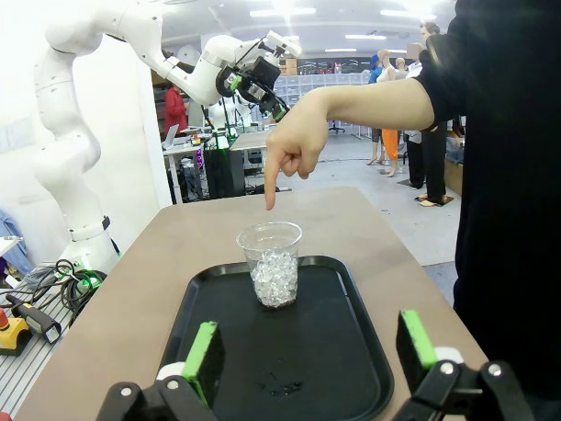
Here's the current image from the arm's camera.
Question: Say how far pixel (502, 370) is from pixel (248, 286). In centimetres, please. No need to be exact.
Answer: That's roughly 45 cm.

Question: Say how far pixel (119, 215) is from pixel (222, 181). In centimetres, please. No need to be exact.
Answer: That's roughly 139 cm.

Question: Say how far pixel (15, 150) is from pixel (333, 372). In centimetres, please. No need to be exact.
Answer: That's roughly 234 cm.

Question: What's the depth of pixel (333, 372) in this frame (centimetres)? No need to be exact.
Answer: 33 cm.

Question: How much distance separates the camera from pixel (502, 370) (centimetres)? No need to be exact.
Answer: The depth is 8 cm.

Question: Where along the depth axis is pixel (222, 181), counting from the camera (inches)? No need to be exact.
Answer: Roughly 125 in.

